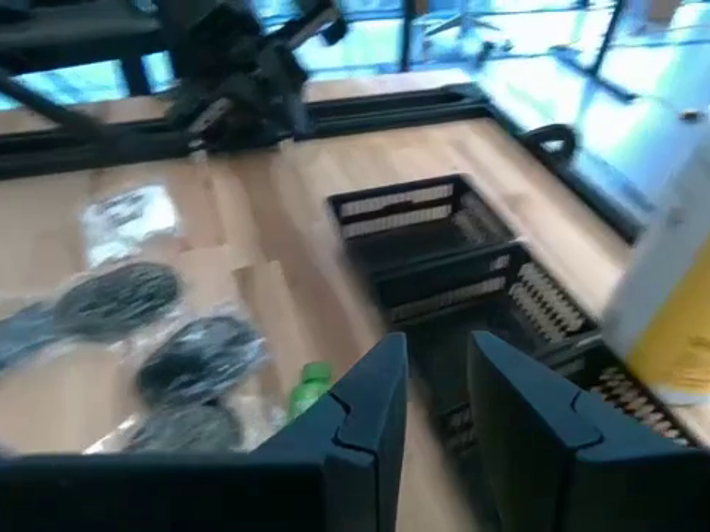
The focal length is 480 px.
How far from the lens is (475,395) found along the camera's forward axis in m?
0.095

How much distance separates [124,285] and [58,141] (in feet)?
0.891

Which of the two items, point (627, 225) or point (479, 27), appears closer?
point (627, 225)

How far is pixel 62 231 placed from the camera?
0.509m

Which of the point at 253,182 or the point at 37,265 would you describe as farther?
the point at 253,182

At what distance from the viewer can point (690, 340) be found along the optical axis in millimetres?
314

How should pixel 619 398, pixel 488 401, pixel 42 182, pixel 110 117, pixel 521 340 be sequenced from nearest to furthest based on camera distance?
1. pixel 488 401
2. pixel 619 398
3. pixel 521 340
4. pixel 42 182
5. pixel 110 117

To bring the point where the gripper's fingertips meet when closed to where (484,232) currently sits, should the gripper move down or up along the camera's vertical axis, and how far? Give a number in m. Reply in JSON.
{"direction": "up", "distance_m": 0.052}

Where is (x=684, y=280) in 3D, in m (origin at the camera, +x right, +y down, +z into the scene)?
(0.216, 0.009, 0.295)

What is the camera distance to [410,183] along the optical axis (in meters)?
0.489

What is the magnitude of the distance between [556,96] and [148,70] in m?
2.560

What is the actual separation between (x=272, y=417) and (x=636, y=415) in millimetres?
262

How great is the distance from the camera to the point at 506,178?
597mm

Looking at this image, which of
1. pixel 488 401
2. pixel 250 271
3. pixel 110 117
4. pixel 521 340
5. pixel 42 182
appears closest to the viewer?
pixel 488 401

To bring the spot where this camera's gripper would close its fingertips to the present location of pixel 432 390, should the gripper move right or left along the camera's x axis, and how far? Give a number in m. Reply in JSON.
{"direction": "right", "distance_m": 0.038}

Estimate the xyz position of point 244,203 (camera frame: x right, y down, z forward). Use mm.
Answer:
(-120, -70, 548)

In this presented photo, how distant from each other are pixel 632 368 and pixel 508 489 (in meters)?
0.302

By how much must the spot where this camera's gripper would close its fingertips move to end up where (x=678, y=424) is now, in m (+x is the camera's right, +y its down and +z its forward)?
(0.192, 0.086, 0.187)

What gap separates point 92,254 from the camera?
46.9cm

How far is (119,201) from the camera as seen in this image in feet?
1.669

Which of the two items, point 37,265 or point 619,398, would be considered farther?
point 37,265

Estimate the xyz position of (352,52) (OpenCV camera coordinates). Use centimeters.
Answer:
(-0.7, -139.9, 315.9)

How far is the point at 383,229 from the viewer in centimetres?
50.3

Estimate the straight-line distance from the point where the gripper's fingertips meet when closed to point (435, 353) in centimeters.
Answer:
29.9

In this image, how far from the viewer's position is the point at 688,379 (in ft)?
1.097

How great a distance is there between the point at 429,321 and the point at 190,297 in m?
0.215

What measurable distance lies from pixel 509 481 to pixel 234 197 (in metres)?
0.518
